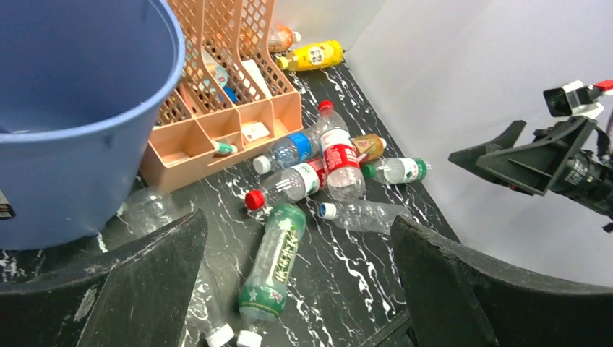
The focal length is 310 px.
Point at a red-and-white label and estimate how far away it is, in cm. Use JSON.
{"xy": [337, 146], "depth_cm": 56.5}
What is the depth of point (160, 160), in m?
0.417
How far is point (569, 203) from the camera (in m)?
0.671
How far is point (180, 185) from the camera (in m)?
0.494
